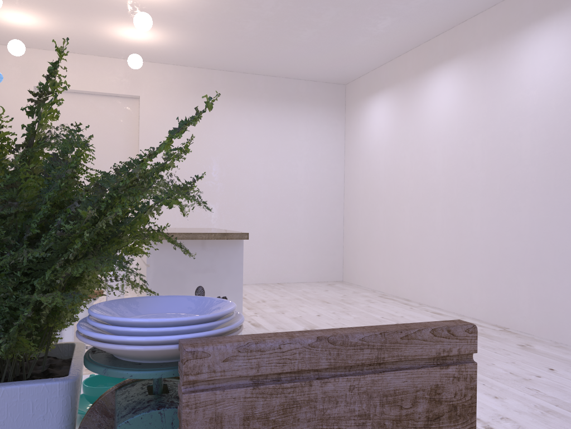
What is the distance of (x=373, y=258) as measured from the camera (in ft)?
21.5

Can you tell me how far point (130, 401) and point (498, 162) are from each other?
457cm

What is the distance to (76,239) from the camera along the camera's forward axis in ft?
1.61

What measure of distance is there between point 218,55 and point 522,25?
135 inches

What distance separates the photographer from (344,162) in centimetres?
739

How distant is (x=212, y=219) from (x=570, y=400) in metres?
4.88

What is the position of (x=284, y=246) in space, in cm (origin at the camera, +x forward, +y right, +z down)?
(707, -2, 46)

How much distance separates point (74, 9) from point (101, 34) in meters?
0.66

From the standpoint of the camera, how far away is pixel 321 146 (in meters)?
7.26

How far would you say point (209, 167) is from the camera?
6.70 m

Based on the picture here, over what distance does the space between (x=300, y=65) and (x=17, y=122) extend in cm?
356

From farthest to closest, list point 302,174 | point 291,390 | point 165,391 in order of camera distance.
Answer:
point 302,174
point 165,391
point 291,390

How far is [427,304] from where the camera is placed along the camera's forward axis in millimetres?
5449

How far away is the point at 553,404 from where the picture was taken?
2585 millimetres

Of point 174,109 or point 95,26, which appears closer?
point 95,26

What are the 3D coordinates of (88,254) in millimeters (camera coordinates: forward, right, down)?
(519, -206, 42)

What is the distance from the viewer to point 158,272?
10.7ft

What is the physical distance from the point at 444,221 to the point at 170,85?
12.7ft

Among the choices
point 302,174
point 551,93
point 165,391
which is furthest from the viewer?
point 302,174

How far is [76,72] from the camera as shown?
6124 millimetres

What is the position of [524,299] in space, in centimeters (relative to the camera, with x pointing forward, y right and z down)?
(419, 203, 72)

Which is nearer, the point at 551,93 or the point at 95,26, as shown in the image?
the point at 551,93

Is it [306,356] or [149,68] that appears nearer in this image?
[306,356]
